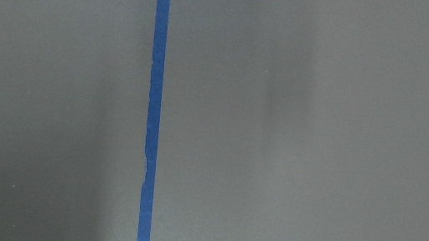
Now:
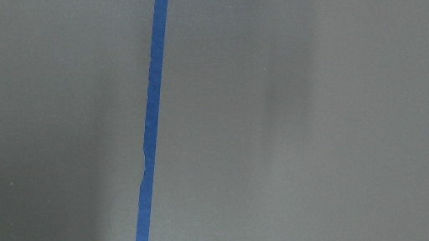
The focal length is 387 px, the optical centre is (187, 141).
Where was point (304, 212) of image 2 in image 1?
[305, 214]
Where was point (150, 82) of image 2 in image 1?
[151, 85]
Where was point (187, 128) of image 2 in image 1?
[188, 130]
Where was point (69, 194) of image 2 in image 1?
[71, 196]
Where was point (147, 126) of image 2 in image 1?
[148, 129]
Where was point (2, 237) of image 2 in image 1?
[4, 238]
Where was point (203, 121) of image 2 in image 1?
[204, 124]
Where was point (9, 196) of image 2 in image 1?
[11, 197]
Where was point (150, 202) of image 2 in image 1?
[151, 204]
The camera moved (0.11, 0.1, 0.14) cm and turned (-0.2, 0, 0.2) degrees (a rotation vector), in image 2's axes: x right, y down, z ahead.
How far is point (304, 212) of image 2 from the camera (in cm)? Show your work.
Match in image 1: (305, 214)
Lens distortion: small
With the camera's turn undone = (305, 214) rotated by (0.2, 0, -0.2) degrees = (305, 212)
Disparity in x = 305 − 304 = 1 px, too small to triangulate
Depth ≈ 31.3 cm
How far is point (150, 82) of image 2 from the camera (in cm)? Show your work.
Match in image 1: (151, 85)
Lens distortion: small
With the camera's turn undone = (151, 85) rotated by (0.2, 0, -0.2) degrees = (151, 84)
Disparity in y = 84 − 82 = 2 px, too small to triangulate
Depth ≈ 30.1 cm
